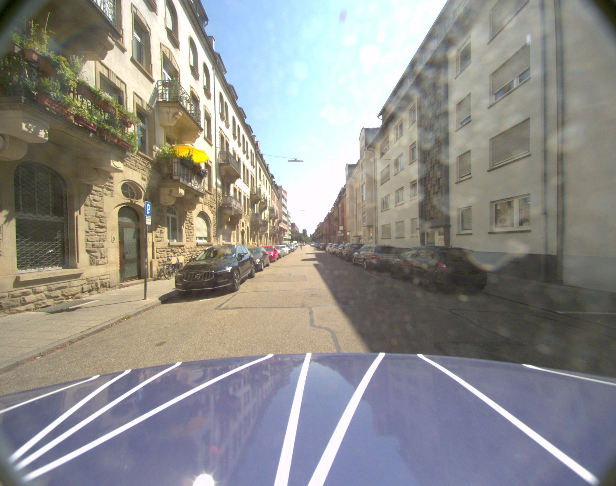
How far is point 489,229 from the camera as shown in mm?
9704

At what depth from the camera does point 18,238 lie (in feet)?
17.1

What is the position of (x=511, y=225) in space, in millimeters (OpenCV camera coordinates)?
(8529, -824, 9122)

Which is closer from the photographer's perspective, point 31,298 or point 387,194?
point 31,298

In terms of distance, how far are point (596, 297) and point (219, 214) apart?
63.3 ft

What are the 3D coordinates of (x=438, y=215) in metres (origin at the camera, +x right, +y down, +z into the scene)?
(7.91, -1.82, 13.25)

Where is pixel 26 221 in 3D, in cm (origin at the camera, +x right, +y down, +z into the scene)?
(-706, -59, 541)

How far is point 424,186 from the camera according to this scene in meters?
14.5

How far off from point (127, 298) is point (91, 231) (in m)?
2.37

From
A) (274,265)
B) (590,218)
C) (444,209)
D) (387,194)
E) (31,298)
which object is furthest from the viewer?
(387,194)

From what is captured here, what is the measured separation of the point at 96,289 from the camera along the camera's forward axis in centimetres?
685

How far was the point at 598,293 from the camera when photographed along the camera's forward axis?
6196 millimetres

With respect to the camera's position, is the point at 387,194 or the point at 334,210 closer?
the point at 387,194

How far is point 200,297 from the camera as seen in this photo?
7389 mm

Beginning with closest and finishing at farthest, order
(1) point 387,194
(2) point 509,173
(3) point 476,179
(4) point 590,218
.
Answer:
1. (4) point 590,218
2. (2) point 509,173
3. (3) point 476,179
4. (1) point 387,194

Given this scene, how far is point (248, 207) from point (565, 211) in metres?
26.2

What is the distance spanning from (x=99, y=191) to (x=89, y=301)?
3508 mm

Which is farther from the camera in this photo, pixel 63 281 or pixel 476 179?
pixel 476 179

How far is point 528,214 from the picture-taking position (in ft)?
27.7

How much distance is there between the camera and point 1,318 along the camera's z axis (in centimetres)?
469

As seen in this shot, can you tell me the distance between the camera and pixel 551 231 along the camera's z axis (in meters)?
7.27

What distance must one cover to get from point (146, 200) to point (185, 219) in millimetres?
3026

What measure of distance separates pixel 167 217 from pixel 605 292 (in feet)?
54.0
